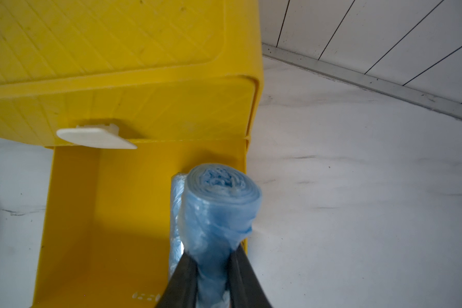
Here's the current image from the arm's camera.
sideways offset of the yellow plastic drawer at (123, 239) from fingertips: 11 cm left
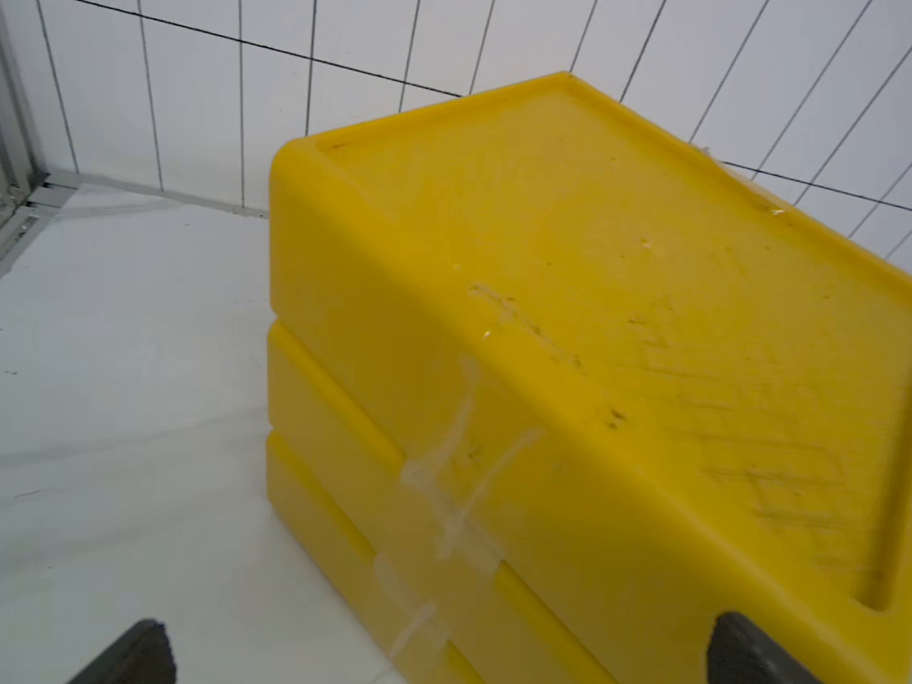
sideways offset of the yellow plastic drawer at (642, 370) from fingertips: 6 cm right
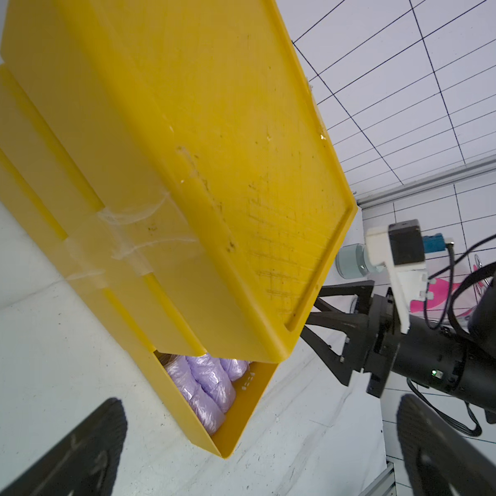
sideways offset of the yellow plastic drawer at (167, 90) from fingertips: 4 cm left
